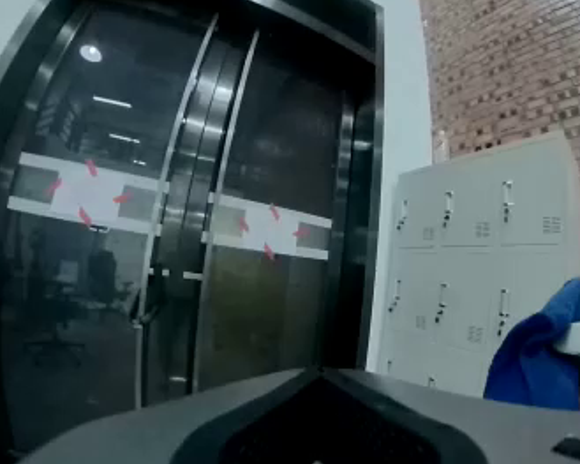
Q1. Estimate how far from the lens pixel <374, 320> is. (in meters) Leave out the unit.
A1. 1.326

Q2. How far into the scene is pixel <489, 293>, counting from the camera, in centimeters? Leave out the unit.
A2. 86.6

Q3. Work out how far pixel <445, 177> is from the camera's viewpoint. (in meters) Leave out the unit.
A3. 1.146

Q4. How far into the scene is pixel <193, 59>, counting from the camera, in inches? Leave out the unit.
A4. 44.4

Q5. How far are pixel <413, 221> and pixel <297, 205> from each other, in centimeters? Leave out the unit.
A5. 61.8

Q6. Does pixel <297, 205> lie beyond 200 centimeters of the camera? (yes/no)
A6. No.

